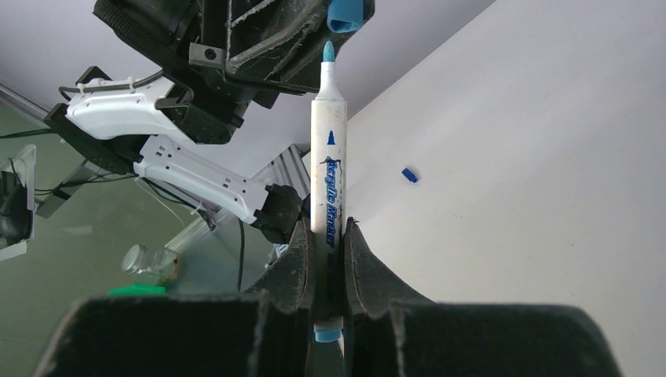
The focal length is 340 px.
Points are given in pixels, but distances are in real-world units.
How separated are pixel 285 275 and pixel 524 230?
1.480 ft

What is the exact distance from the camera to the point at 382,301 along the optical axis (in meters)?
0.07

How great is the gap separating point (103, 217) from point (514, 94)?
39.88 inches

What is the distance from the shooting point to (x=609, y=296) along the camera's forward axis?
0.36 m

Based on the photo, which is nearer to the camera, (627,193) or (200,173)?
(627,193)

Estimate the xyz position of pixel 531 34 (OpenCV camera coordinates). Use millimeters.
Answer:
(365, -289, 626)

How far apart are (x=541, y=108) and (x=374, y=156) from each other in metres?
0.30

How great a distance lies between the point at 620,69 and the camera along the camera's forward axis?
1.615ft

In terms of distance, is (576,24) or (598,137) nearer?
(598,137)

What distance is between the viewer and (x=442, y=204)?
54.2cm

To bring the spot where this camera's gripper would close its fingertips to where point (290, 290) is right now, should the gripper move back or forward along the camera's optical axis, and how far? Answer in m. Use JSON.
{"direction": "back", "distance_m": 0.072}

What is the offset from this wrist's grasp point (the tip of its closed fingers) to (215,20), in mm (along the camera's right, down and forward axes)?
(-66, -112, 40)

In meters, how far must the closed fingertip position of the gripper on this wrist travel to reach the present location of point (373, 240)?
0.44

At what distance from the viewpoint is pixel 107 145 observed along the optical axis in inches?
17.65

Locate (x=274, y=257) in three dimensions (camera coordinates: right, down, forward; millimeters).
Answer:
(-127, 141, 699)

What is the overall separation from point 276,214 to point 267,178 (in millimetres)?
327

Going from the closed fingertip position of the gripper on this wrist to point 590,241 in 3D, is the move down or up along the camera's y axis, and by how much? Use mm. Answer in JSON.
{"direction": "down", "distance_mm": 46}

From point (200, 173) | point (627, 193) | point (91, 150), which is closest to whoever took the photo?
point (627, 193)

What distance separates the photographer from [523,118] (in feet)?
1.77

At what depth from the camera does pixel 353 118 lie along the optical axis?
80.0 centimetres

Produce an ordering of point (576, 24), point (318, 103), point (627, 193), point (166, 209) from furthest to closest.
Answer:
point (166, 209)
point (576, 24)
point (627, 193)
point (318, 103)

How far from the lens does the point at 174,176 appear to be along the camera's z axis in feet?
1.64

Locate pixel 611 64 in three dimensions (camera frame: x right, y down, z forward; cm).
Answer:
(41.5, -18.8, 50.5)

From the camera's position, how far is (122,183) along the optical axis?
0.85 metres

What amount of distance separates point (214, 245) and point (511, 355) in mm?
887

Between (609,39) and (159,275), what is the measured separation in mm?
1029

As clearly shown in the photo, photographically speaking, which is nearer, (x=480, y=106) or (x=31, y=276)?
(x=480, y=106)
